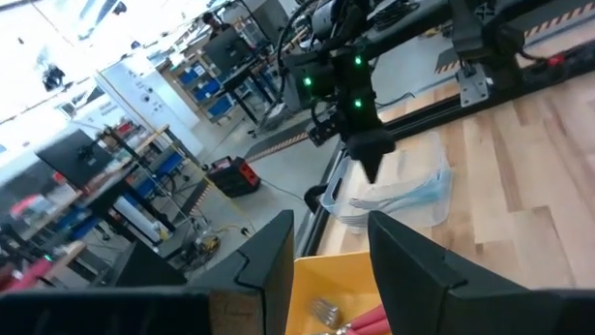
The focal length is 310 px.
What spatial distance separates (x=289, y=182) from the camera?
2.982 m

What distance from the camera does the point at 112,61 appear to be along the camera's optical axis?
4917 millimetres

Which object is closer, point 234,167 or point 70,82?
point 234,167

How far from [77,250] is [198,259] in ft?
3.105

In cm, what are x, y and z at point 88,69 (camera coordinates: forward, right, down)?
(465.8, -309.3, -145.4)

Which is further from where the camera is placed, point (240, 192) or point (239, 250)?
point (240, 192)

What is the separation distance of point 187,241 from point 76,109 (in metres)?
3.124

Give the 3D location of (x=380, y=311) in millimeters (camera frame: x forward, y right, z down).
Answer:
(381, 103, 177)

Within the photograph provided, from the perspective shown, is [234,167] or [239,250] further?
[234,167]

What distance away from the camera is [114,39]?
15.949 ft

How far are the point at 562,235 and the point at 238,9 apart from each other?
5.705 meters

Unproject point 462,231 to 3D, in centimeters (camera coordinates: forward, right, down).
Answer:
(42.2, 22.7, 8.8)

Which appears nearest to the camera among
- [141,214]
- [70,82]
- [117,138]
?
[117,138]

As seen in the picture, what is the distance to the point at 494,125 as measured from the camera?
0.546 m

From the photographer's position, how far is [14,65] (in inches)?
162.30

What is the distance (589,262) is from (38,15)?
5.565 m

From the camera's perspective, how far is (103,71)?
15.851 feet

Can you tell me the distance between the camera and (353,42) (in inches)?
16.71

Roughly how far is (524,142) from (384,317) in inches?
13.61

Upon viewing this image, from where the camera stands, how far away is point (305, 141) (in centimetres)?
353.9

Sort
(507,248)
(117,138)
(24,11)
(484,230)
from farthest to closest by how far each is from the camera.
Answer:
(24,11)
(117,138)
(484,230)
(507,248)

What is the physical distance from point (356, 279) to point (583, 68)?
20.09 inches

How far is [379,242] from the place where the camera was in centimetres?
9.1
